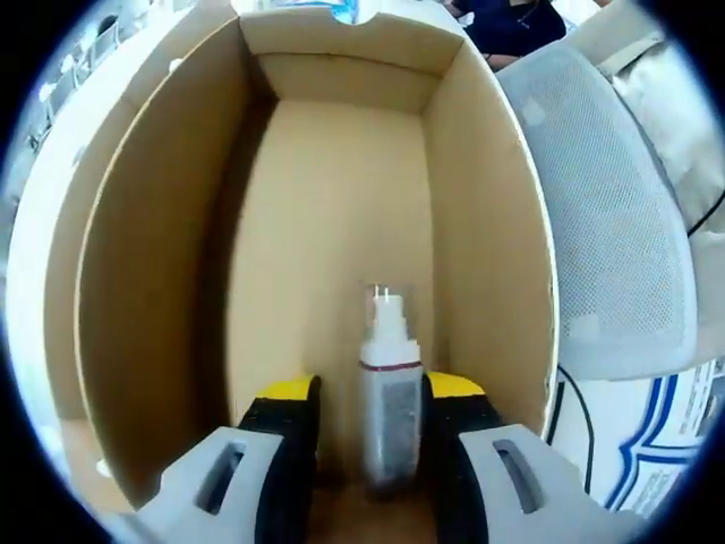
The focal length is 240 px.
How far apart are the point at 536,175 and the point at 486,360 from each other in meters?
0.080

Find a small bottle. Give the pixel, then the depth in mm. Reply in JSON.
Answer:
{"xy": [387, 402], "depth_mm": 93}

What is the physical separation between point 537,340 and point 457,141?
118 millimetres

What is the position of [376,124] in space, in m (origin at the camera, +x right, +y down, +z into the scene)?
(0.004, -0.117, 0.167)

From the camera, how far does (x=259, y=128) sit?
0.144 metres

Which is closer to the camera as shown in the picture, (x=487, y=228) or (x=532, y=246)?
(x=532, y=246)

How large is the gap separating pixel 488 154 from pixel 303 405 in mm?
137

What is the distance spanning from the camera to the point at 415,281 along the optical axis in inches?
5.82

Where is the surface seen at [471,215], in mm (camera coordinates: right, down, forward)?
(51, -27, 112)

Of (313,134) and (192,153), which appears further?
(313,134)

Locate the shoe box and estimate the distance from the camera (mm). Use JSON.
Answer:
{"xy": [329, 227], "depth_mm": 141}

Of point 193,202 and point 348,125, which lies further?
point 348,125

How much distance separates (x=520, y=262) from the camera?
0.077m

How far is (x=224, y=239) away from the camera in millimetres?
126

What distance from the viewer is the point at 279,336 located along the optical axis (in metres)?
0.123

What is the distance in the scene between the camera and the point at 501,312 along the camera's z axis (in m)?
0.087

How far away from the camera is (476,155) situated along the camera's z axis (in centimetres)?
10.5

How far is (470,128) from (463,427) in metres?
0.140

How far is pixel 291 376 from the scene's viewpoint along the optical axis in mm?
120
